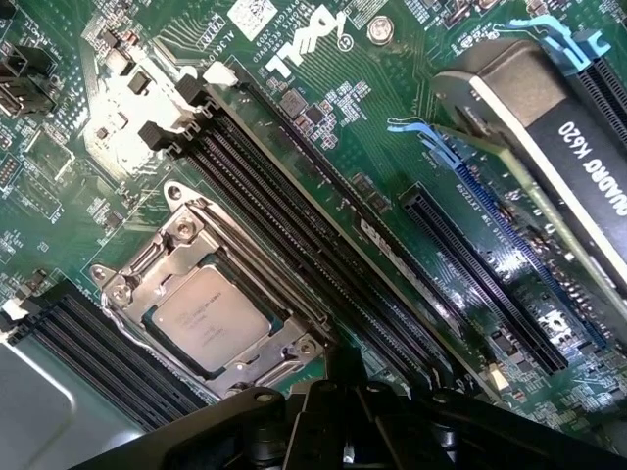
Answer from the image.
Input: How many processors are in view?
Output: Just one
Input: Depth-wise, pixel (278, 70) or pixel (152, 246): which comes first?
Output: Pixel (278, 70).
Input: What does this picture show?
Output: It shows a computer motherboard seen from above, with a processor, memory slots and a graphics card, and a black gripper at the bottom edge.
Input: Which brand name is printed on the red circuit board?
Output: The circuit board is green, not red, and the name printed on it is Dell.
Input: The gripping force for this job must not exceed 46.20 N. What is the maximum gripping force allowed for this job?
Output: The maximum gripping force allowed is 46.20 N.
